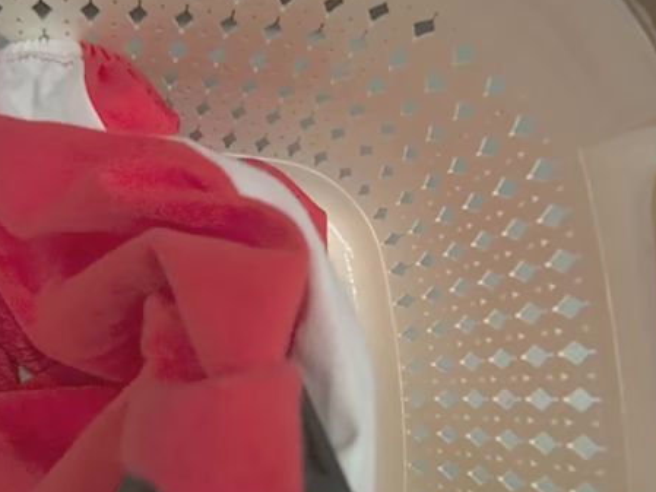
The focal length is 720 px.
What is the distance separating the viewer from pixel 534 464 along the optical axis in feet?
0.51

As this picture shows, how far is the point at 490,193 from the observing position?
15.9cm

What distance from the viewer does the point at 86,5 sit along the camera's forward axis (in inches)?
5.79

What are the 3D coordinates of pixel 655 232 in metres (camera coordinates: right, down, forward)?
(0.055, -0.002, 0.127)

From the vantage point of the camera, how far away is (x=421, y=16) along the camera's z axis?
0.15 meters

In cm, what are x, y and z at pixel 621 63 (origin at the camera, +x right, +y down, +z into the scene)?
(4.9, -3.1, 12.6)

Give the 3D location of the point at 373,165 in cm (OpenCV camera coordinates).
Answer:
(1.2, -2.0, 18.9)

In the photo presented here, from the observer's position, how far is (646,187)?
12.7 cm

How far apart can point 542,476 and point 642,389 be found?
0.03 meters

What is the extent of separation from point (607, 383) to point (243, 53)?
104mm

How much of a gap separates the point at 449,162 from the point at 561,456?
0.07 metres

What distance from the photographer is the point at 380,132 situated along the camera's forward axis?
178mm

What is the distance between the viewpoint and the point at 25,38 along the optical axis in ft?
0.50

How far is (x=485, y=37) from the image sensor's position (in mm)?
142

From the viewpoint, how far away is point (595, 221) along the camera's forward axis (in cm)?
13.7
